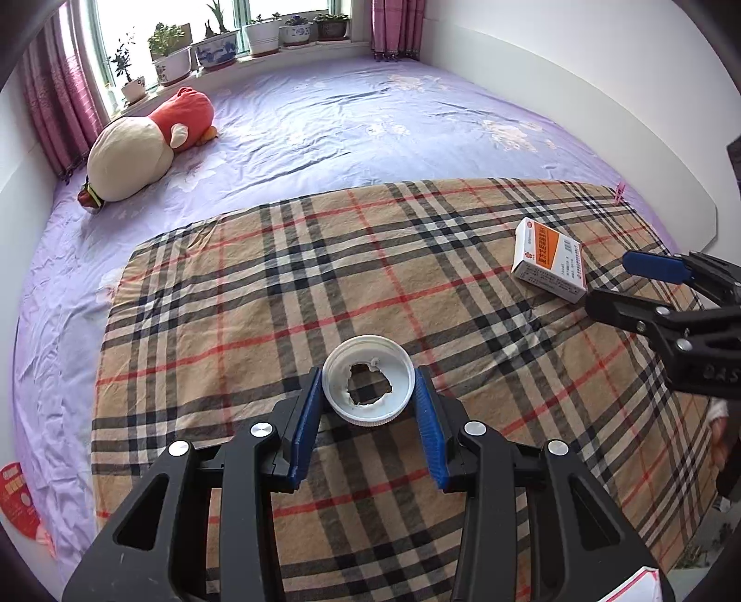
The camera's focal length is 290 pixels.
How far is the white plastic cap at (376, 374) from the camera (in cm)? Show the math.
Physical size ≈ 4.1 cm
Edge pixels: (332, 407), (406, 352)
Apparent size = √((406 − 332)² + (407 − 352)²) = 92 px
Distance = focal length × physical size / apparent size = 290 × 4.1 / 92 = 12.9 cm
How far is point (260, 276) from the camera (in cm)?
16.4
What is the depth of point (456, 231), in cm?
18.7
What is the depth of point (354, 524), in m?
0.09
